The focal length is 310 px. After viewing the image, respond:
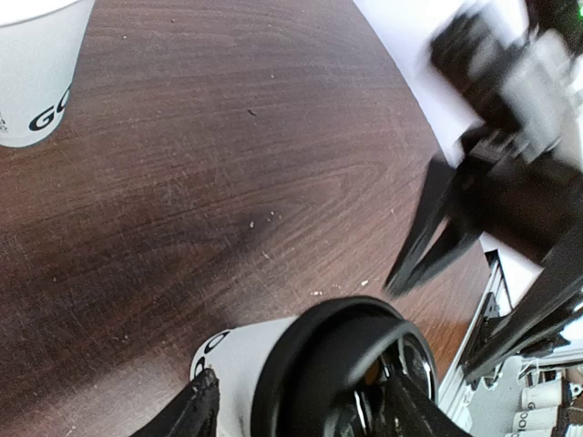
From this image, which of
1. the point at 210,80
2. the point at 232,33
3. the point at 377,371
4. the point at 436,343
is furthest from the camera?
the point at 436,343

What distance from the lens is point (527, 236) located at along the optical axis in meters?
0.132

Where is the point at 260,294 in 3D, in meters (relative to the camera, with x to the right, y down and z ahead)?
(-0.027, 0.047, 0.211)

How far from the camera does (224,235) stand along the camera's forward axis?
0.207 m

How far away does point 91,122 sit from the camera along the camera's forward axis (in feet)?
0.538

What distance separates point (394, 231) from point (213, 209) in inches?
8.38

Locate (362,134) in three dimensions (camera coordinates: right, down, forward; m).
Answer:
(0.076, -0.112, 0.353)

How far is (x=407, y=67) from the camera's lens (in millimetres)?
551

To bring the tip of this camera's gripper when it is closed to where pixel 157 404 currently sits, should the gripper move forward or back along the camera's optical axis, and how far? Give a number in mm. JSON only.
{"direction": "forward", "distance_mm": 52}

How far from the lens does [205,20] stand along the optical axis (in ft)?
0.820

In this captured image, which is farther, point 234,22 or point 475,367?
point 234,22

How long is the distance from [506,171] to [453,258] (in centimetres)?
6.3

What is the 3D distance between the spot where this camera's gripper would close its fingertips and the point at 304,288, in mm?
144

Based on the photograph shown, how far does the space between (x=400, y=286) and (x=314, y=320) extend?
78 millimetres

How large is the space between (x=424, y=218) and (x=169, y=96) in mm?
198

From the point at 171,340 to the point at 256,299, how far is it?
6.6 centimetres

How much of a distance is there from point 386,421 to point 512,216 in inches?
4.78

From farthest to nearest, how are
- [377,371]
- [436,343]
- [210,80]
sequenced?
[436,343], [210,80], [377,371]

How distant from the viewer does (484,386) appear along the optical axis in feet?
1.302

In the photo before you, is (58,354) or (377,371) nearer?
(377,371)

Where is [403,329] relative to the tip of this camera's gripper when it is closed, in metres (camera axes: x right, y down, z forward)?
(0.035, -0.018, 0.004)

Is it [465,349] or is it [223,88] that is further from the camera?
[465,349]

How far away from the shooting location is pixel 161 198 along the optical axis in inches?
7.29

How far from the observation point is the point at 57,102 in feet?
0.408

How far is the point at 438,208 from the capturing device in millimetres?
143

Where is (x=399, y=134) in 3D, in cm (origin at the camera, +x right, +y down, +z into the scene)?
(14.7, -13.7, 42.0)

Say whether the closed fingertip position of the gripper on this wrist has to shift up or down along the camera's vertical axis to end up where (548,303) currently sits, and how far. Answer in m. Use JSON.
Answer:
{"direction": "up", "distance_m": 0.024}
